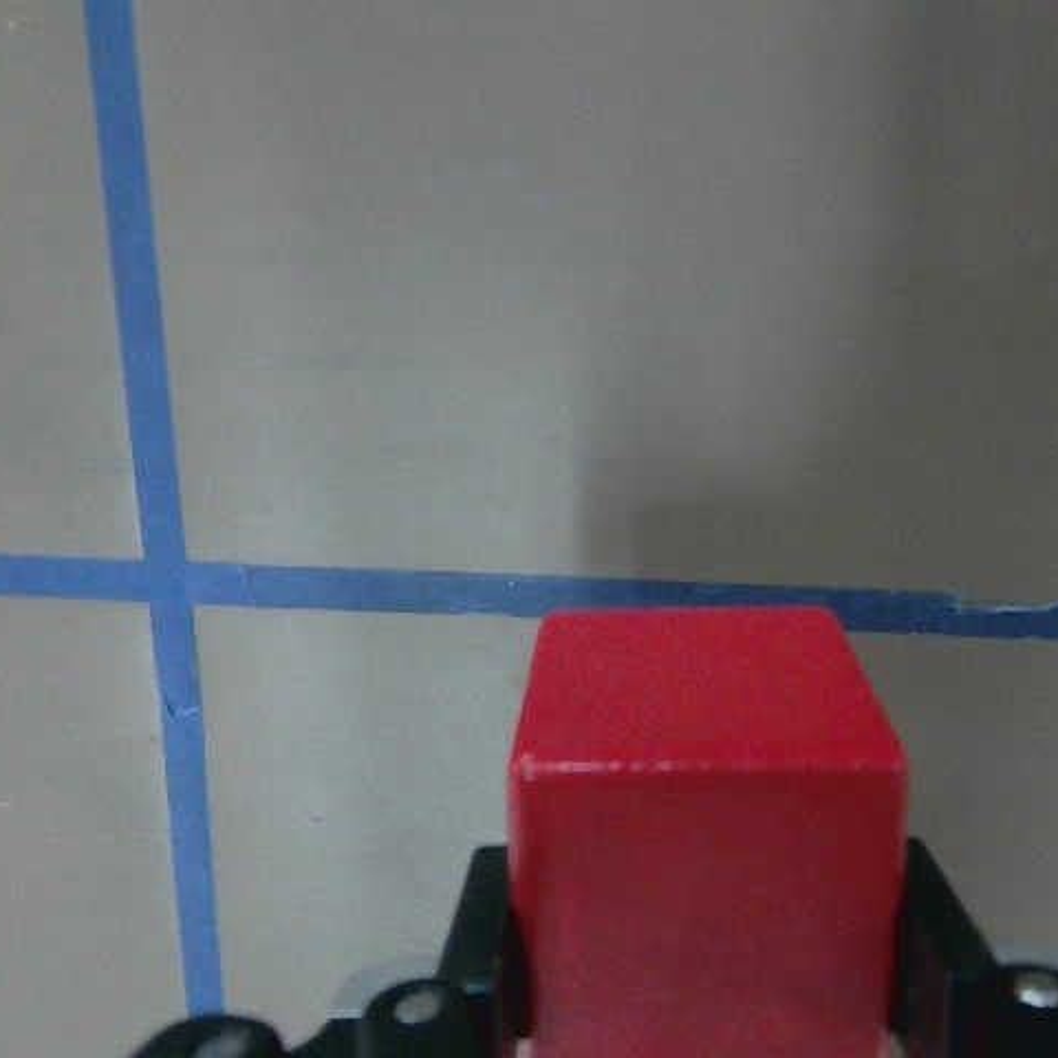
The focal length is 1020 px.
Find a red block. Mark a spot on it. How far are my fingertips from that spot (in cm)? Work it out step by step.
Where the fingertips would meet: pixel (693, 899), depth ~ 16.0 cm
Red block: pixel (708, 770), depth ~ 12.6 cm
Forward = object depth - fingertip depth = 12.6 - 16.0 = -3.4 cm
Right of the fingertips ~ -0.1 cm
Down from the fingertips ~ -2.8 cm
Total distance = sqrt(forward**2 + right**2 + down**2) = sqrt((-3.4)**2 + (-0.1)**2 + (-2.8)**2) = 4.4 cm
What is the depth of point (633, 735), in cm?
13.2
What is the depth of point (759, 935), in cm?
13.3
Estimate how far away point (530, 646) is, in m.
0.233
